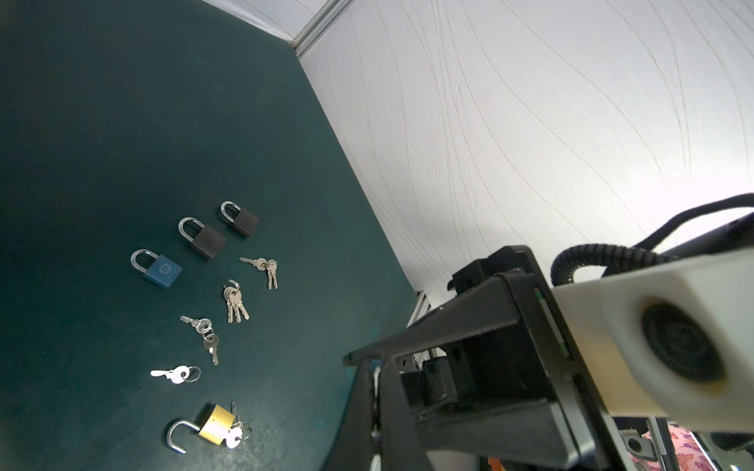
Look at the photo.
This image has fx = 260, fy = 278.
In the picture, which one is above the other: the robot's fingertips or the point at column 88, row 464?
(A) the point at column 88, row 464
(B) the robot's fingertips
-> (B) the robot's fingertips
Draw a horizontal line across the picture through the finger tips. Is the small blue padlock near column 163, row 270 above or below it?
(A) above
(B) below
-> (A) above
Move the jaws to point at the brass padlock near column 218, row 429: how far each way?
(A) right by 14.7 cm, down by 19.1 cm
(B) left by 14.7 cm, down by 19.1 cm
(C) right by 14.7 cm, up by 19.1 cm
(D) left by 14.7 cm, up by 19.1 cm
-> (B) left by 14.7 cm, down by 19.1 cm
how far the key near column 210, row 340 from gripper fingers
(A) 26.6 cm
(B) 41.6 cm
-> (A) 26.6 cm
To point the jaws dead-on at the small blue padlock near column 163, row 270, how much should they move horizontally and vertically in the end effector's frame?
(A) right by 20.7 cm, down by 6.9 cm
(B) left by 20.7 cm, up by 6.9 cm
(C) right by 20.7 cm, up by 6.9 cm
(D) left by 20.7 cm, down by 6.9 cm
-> (D) left by 20.7 cm, down by 6.9 cm
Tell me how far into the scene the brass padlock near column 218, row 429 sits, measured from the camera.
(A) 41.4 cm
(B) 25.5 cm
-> (B) 25.5 cm
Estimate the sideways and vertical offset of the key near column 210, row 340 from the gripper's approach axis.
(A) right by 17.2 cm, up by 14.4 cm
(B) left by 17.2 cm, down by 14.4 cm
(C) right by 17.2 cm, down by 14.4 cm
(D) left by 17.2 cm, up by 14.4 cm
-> (B) left by 17.2 cm, down by 14.4 cm
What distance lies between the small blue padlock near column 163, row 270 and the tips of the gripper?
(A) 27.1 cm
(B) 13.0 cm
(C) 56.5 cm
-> (A) 27.1 cm
